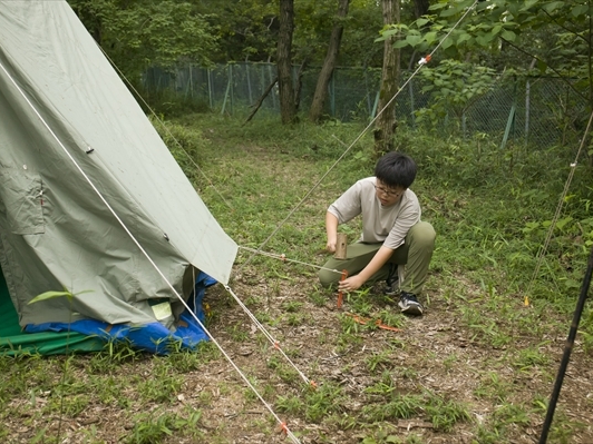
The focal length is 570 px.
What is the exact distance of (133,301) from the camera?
2718mm

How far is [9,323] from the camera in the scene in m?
2.99

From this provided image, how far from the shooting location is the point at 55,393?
2437 millimetres

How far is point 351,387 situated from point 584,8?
2.97 metres

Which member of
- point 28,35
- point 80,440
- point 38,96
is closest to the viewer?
point 80,440

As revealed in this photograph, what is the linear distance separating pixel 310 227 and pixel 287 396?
258 centimetres

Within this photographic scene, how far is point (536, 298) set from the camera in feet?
12.0

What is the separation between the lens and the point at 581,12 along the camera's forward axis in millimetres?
3770

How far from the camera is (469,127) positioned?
8.22 meters

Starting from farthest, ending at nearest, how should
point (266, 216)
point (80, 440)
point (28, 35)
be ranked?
point (266, 216) → point (28, 35) → point (80, 440)

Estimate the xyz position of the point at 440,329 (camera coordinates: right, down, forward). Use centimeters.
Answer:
(83, 62, 327)

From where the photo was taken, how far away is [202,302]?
3231 mm

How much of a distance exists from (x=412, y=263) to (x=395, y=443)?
1401mm

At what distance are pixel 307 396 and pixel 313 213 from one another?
312cm

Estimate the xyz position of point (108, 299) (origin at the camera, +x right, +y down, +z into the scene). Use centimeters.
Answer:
(-89, 37, 269)

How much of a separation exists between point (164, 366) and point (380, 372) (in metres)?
1.03

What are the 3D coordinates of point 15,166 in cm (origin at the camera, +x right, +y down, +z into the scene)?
(-130, -26, 262)

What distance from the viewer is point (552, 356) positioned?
117 inches

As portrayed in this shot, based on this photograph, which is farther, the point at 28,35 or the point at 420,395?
the point at 28,35

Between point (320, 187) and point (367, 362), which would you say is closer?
point (367, 362)

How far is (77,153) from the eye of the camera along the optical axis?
2.70 m

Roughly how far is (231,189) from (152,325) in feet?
11.8

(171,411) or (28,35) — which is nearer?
(171,411)
